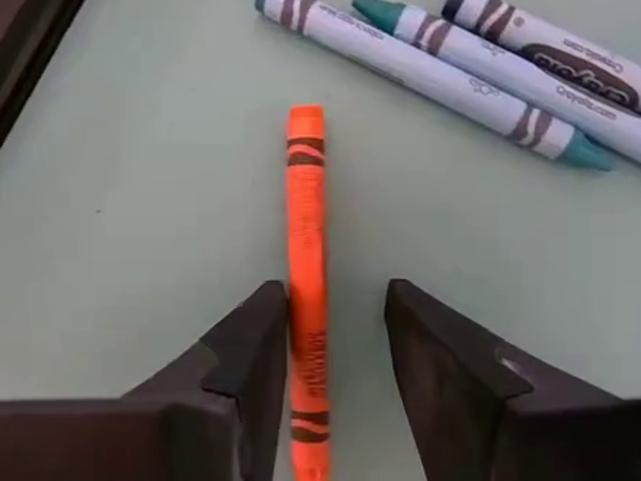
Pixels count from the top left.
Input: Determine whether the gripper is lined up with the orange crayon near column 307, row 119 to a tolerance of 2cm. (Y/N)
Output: N.
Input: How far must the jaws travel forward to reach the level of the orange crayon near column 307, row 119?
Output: About 0.8cm.
